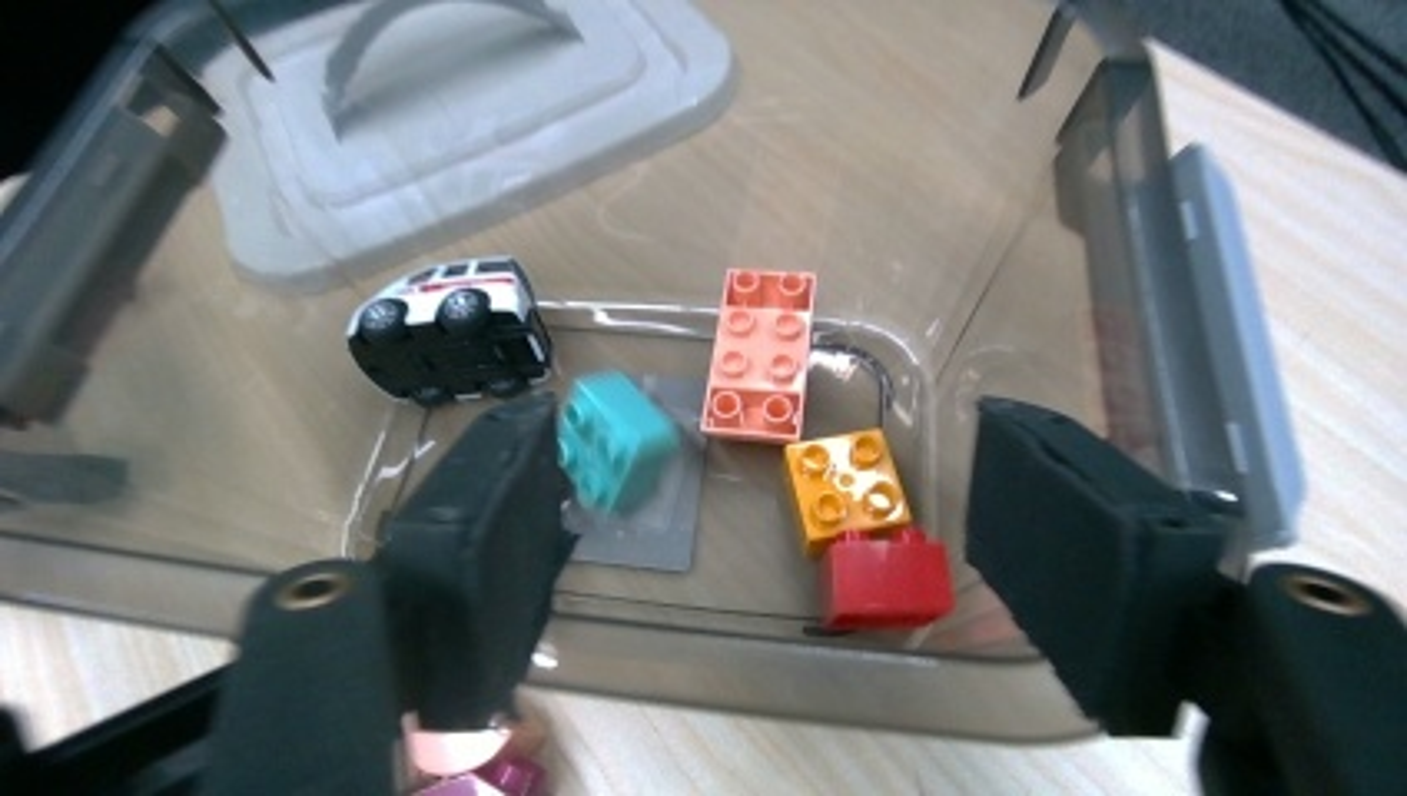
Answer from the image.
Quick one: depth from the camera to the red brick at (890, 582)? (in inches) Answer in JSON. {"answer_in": 7.5}
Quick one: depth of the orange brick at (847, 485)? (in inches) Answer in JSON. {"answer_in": 8.6}
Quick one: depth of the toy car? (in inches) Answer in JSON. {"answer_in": 9.2}
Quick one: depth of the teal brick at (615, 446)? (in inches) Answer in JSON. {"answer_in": 9.1}
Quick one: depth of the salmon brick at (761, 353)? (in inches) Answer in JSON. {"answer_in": 9.5}
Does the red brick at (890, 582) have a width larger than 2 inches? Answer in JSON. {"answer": false}
